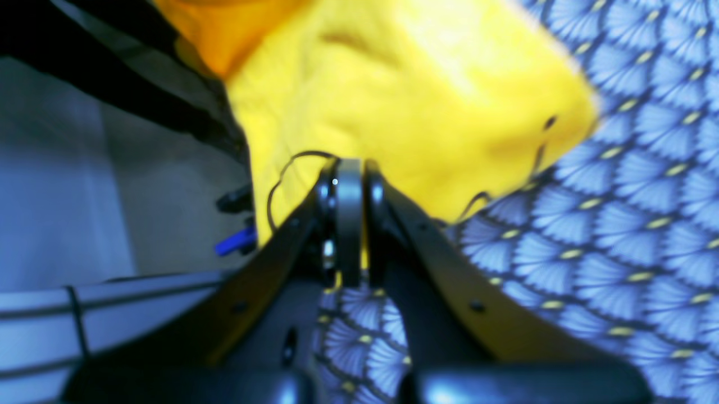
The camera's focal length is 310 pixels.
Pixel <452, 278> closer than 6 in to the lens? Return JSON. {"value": true}
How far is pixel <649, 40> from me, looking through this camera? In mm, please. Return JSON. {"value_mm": 156}
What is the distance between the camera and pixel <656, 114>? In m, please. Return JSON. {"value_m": 0.151}
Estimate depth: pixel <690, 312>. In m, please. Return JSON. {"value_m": 0.137}
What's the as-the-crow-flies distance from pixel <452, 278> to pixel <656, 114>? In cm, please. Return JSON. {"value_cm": 16.6}
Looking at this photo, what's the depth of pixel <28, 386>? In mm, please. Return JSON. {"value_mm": 140}
